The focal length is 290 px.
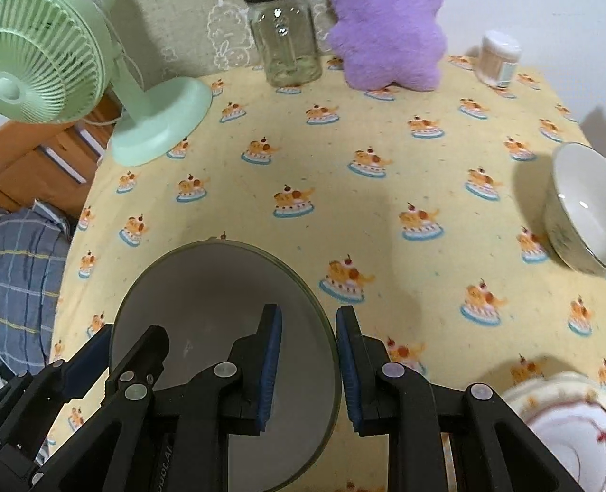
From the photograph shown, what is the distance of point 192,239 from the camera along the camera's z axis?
267 millimetres

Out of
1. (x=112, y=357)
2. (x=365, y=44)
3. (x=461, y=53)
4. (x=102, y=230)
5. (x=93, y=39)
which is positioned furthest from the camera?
(x=461, y=53)

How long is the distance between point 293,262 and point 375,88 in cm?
23.2

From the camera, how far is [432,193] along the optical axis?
0.24m

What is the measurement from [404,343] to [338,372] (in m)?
0.12

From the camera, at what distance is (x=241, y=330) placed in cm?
14.9

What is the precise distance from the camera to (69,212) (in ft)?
2.38

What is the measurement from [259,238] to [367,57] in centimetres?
23.0

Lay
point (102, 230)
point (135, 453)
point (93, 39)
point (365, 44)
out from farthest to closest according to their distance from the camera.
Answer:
point (102, 230)
point (365, 44)
point (93, 39)
point (135, 453)

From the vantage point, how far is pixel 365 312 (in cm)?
21.4

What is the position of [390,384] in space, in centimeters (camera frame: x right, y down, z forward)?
(2.4, 3.8, 7.1)

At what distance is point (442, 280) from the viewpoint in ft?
0.70

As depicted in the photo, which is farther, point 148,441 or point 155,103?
point 155,103

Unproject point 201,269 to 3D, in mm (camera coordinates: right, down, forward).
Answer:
(-52, 12, 142)

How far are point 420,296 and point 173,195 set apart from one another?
0.26 metres

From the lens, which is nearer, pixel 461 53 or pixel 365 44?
pixel 365 44

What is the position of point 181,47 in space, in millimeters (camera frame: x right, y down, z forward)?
(-189, -305, 345)

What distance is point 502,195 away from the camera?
0.755 ft

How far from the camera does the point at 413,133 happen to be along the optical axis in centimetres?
27.5

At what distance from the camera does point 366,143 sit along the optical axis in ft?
0.91

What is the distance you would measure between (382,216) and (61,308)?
0.38m

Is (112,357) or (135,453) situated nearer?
(135,453)

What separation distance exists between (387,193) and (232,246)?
16.6cm
